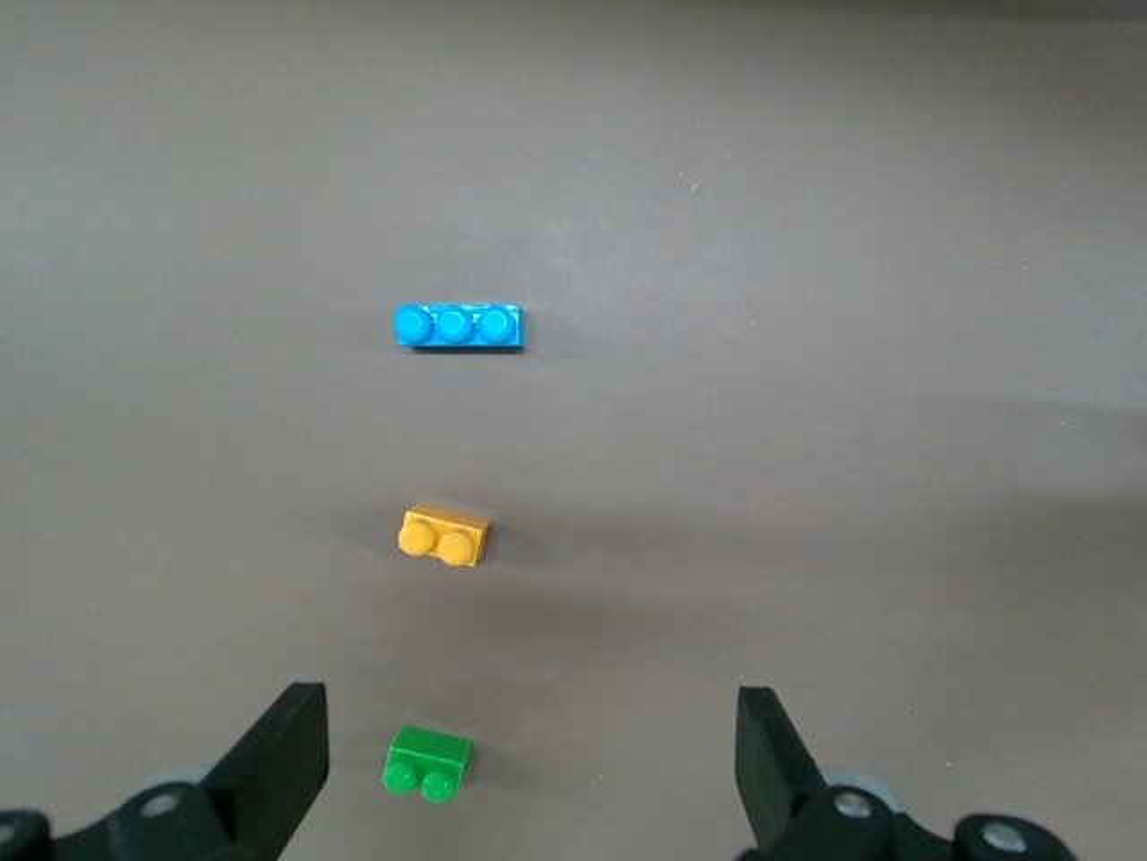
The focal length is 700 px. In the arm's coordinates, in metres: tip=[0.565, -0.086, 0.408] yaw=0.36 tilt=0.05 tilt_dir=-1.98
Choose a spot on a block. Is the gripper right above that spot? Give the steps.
Block: pixel (423, 327)
Spot straight below the gripper: (584, 450)
Error right in the picture: about -0.118 m
Error up in the picture: about 0.102 m
Picture right, in the arm's axes = (cos(yaw), sin(yaw)) = (cos(0.36), sin(0.36)) = (0.936, 0.352)
Picture up, in the arm's axes = (-sin(yaw), cos(yaw)) = (-0.352, 0.936)
Move = error right * picture right + error up * picture up = -0.118 * (0.936, 0.352) + 0.102 * (-0.352, 0.936) = (-0.146, 0.054) m
Target = tip + move = (0.565, -0.086) + (-0.146, 0.054) = (0.419, -0.032) m
Distance to move = sqrt((-0.146)^2 + 0.054^2) = 0.156 m
Lined up (within 0.02 m)? 0.156 >= 0.02, so no
